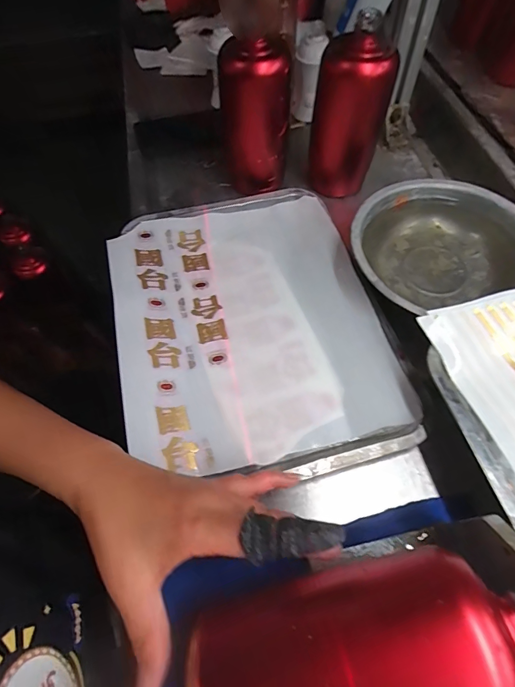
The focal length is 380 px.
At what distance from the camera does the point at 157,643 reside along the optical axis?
0.218 meters

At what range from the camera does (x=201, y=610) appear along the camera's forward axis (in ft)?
0.712

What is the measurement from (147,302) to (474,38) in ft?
2.356

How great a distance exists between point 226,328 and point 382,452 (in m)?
0.198

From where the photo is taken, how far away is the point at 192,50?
68.5cm

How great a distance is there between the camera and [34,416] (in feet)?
0.994

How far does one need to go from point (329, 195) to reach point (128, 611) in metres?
0.501

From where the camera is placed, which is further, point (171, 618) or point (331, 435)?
point (331, 435)

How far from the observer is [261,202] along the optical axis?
0.488 metres

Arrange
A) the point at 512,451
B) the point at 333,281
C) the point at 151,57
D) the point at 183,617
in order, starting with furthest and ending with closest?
the point at 151,57, the point at 333,281, the point at 512,451, the point at 183,617

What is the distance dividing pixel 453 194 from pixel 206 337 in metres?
0.333

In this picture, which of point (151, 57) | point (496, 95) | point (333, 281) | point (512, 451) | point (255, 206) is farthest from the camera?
point (151, 57)

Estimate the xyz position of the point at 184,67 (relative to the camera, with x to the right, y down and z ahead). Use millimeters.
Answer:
(-132, -497, 680)

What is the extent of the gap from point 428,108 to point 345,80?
0.260 meters

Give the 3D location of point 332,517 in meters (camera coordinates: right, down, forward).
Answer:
(0.061, 0.143, 0.318)

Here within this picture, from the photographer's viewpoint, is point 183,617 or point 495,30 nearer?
point 183,617

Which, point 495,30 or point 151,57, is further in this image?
point 151,57

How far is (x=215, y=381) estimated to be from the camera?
382mm

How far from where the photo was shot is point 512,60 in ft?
1.925

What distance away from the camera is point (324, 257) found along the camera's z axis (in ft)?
1.462

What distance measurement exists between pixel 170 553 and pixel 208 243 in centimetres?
35.0

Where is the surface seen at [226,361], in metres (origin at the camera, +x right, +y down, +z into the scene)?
(-0.032, 0.018, 0.394)

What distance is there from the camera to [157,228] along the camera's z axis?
1.542 feet
